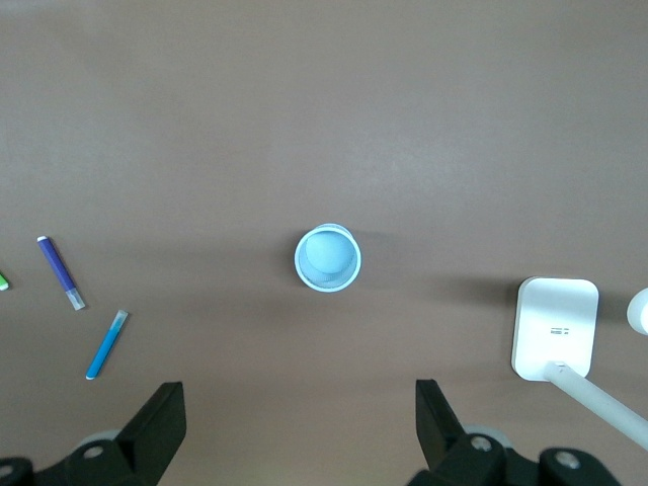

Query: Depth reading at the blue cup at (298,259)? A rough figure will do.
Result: 0.55 metres
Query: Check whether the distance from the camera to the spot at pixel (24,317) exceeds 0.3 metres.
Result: Yes
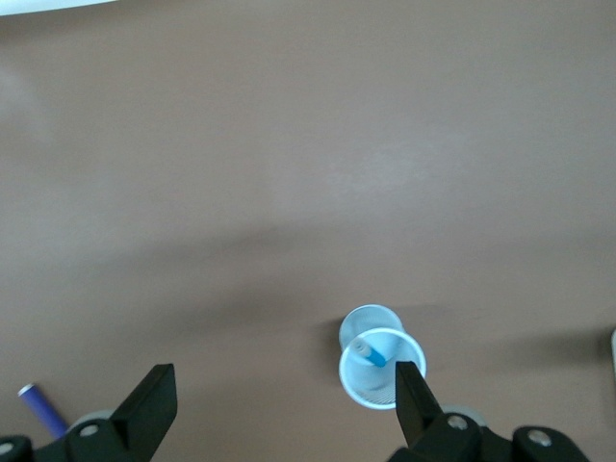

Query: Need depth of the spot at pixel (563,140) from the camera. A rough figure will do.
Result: 0.45 metres
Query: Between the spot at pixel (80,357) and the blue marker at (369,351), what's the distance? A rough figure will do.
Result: 0.39 metres
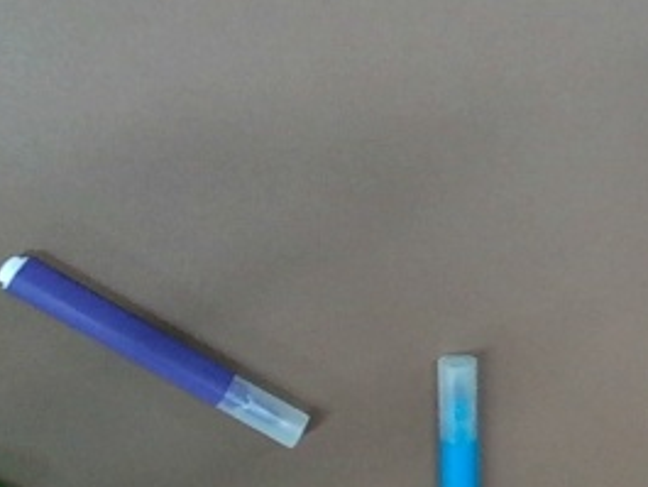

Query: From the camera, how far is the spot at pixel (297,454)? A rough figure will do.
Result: 0.41 metres
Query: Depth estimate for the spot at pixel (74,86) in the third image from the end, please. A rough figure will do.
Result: 0.61 metres
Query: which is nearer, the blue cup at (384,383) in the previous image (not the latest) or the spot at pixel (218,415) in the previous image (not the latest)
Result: The blue cup at (384,383) in the previous image (not the latest)
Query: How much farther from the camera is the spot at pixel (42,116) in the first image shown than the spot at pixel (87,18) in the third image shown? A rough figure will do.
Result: 0.25 metres
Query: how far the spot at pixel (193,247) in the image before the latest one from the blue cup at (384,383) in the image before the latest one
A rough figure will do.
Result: 0.29 metres
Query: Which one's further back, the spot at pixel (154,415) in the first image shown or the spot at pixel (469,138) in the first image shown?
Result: The spot at pixel (469,138) in the first image shown
